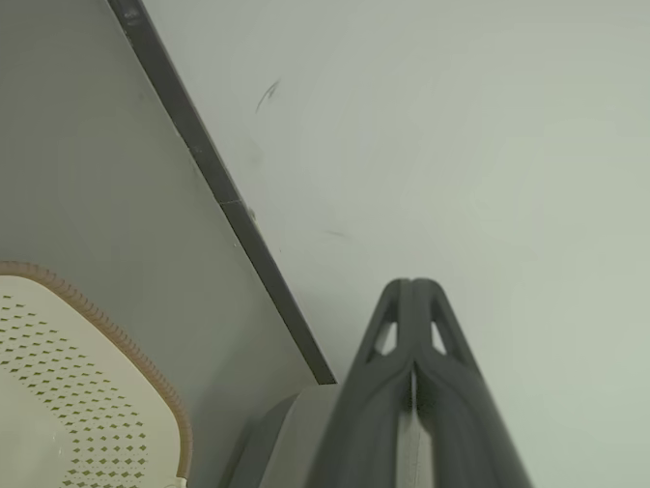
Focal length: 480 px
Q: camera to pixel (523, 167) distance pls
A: 70.3 cm.
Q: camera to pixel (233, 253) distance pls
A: 93.2 cm.
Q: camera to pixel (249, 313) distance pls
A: 95.4 cm.
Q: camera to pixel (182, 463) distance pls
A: 52.1 cm.
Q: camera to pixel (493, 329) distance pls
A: 90.8 cm.
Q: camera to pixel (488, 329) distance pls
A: 91.1 cm.
